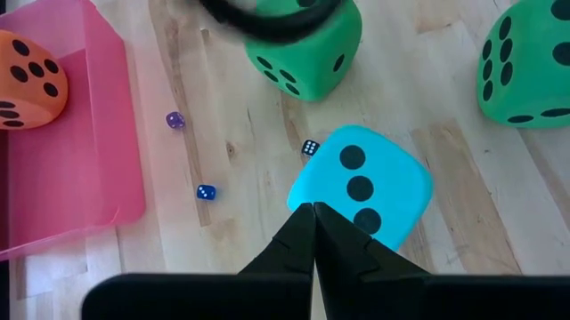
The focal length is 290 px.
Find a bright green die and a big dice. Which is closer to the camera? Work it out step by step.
Bright green die: pixel (305, 66), depth ~ 21.9 cm
Big dice: pixel (34, 79), depth ~ 30.7 cm
Compare the depths: 21.9 < 30.7
Answer: bright green die
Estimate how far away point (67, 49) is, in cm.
36.6
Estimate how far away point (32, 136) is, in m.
0.346
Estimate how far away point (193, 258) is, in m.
0.279
